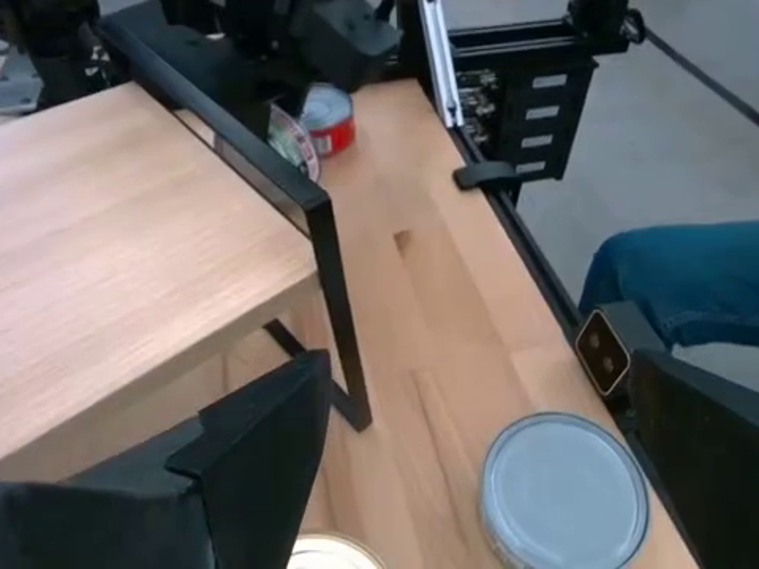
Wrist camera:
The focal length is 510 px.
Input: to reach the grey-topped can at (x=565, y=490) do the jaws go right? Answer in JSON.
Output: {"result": true}
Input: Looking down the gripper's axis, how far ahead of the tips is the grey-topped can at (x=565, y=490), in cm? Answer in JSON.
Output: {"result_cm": 11.7}
